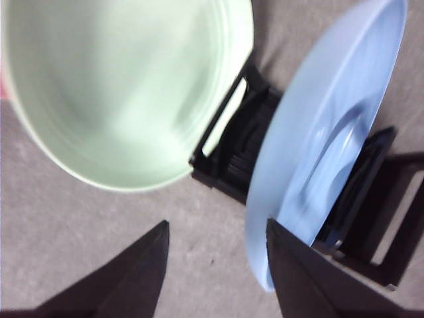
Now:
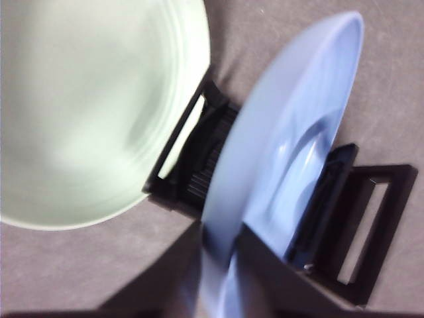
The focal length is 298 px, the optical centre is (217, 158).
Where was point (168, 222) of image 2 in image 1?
[209, 199]
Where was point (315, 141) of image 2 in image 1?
[353, 125]
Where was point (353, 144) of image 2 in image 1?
[391, 129]
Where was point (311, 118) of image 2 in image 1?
[349, 101]
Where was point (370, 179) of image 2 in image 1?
[409, 166]
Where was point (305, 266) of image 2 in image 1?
[337, 243]
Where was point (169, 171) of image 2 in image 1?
[212, 149]
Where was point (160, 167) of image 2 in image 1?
[205, 143]
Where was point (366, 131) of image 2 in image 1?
[408, 120]
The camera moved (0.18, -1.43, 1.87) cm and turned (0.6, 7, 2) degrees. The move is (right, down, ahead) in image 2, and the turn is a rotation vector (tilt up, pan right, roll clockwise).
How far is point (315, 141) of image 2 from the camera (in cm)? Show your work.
In image 1: (353, 125)
Lens distortion: small
With the camera's turn undone = (353, 125) rotated by (-0.6, -7, -2) degrees = (310, 126)
Shift in y = 126 - 141 = -15 px
Pixels from centre = 126 - 158 = -32 px
Depth = (focal length · move down - pixels from centre · move ahead) / shift = (298 · (-1.43) - (-32) · 1.87) / (-15) = (-426.14 - (-59.84)) / (-15) = -366.3 / (-15) = 24.4 cm
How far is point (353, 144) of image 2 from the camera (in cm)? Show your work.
In image 1: (391, 129)
Lens distortion: small
With the camera's turn undone = (391, 129) rotated by (-0.6, -7, -2) degrees = (344, 129)
Shift in y = 129 - 144 = -15 px
Pixels from centre = 129 - 158 = -29 px
Depth = (focal length · move down - pixels from centre · move ahead) / shift = (298 · (-1.43) - (-29) · 1.87) / (-15) = (-426.14 - (-54.23)) / (-15) = -371.91 / (-15) = 24.8 cm
